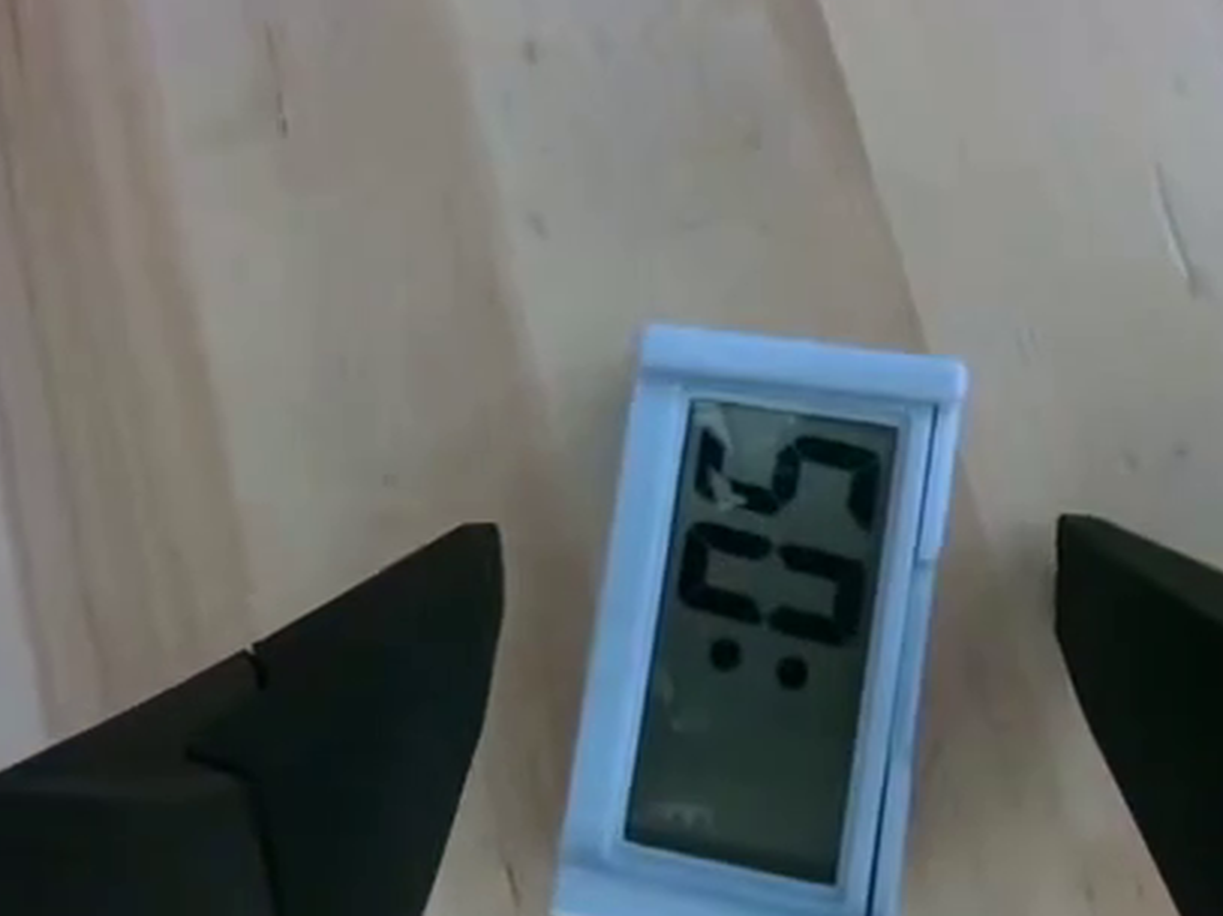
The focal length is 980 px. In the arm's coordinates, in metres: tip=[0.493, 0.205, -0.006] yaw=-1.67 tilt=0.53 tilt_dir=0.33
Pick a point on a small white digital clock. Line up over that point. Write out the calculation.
Small white digital clock: pixel (776, 638)
Where the gripper would land: (806, 571)
Gap right in the picture: about -0.001 m
Gap up in the picture: about -0.005 m
Picture right, in the arm's axes = (cos(yaw), sin(yaw)) = (cos(-1.67), sin(-1.67)) = (-0.099, -0.995)
Picture up, in the arm's axes = (-sin(yaw), cos(yaw)) = (0.995, -0.099)
Move = gap right * picture right + gap up * picture up = -0.001 * (-0.099, -0.995) + (-0.005) * (0.995, -0.099) = (-0.005, 0.001) m
Target = tip + move = (0.493, 0.205) + (-0.005, 0.001) = (0.488, 0.206) m
Distance to move = sqrt((-0.005)^2 + 0.001^2) = 0.005 m
Lined up already (within 0.02 m)? 0.005 < 0.02, so yes
